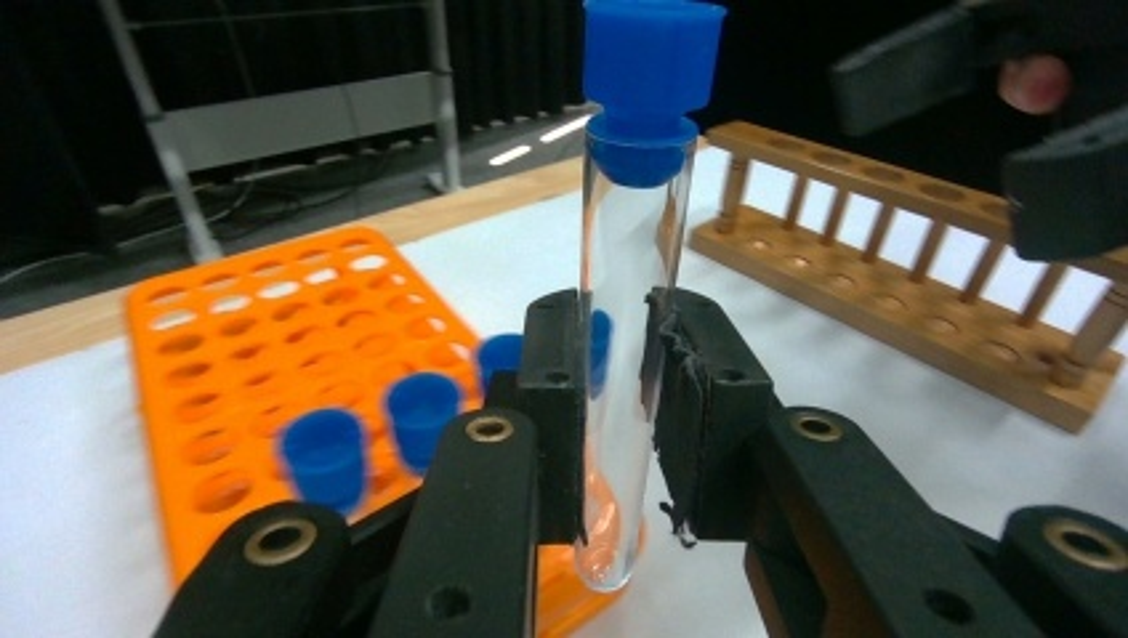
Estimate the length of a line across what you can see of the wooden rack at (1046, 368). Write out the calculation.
True size: about 8.9 cm
Opposite edges: (878, 336), (943, 181)
Apparent size = sqrt((943 - 878)^2 + (336 - 181)^2) = 168 px
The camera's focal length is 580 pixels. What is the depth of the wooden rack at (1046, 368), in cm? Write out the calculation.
Depth = focal length * true size / apparent size = 580 * 8.9 / 168 = 30.7 cm
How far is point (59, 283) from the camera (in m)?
1.48
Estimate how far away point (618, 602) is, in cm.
20.6
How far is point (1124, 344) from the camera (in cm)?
33.6
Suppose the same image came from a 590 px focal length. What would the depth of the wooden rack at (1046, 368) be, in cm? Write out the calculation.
Depth = focal length * true size / apparent size = 590 * 8.9 / 168 = 31.3 cm
